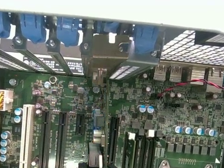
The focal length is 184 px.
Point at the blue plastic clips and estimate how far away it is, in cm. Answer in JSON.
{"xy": [32, 24], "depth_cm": 9.3}
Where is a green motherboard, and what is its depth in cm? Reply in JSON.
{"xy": [65, 91], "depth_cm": 21.8}
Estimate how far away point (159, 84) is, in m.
0.216
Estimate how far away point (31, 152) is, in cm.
22.0
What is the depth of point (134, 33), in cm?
10.0
